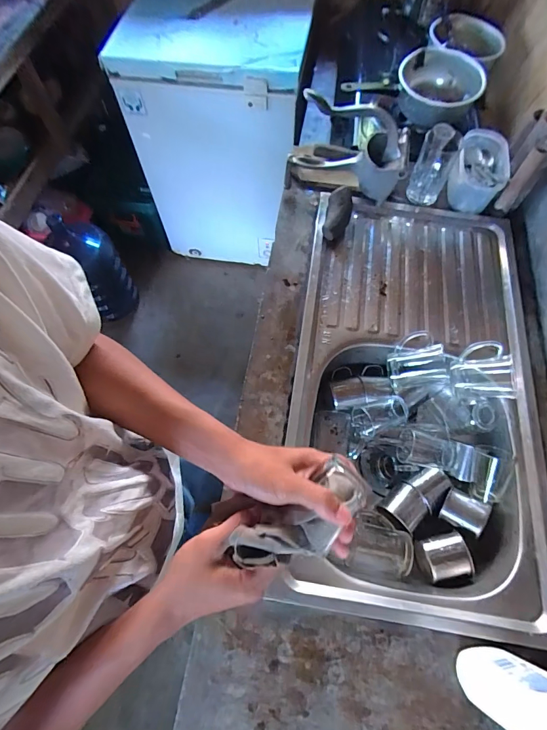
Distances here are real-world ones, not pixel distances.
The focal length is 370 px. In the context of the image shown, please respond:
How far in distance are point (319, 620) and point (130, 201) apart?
5.680 feet

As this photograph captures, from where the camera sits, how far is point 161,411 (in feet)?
1.267

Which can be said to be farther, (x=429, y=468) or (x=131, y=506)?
(x=429, y=468)

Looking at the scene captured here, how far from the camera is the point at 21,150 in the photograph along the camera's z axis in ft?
4.521

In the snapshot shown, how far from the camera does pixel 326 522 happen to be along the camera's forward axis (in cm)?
33.3

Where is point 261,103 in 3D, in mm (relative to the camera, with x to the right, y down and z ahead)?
(-37, -796, 1132)

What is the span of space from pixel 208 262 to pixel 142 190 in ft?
1.356

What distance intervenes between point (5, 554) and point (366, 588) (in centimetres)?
44.1

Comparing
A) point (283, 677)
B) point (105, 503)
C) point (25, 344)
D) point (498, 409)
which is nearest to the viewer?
point (25, 344)

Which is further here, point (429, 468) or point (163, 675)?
point (163, 675)

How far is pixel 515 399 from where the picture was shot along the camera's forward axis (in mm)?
602

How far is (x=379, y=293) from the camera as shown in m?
0.706

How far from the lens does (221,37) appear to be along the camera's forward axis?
1.179 meters

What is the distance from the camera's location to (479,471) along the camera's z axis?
624 millimetres

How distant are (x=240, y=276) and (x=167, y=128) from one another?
0.655m

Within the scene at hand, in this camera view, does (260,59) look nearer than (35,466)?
No

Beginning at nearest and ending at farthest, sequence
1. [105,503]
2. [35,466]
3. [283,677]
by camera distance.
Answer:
[35,466] → [105,503] → [283,677]

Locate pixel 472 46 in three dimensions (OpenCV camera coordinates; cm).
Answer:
(52.0, -83.0, 97.0)

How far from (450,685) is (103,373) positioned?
22.17 inches

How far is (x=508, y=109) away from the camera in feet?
3.484

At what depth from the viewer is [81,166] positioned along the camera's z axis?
5.260ft

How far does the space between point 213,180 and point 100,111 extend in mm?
660

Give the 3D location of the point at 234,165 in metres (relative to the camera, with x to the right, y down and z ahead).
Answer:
(-0.149, -0.765, 1.422)
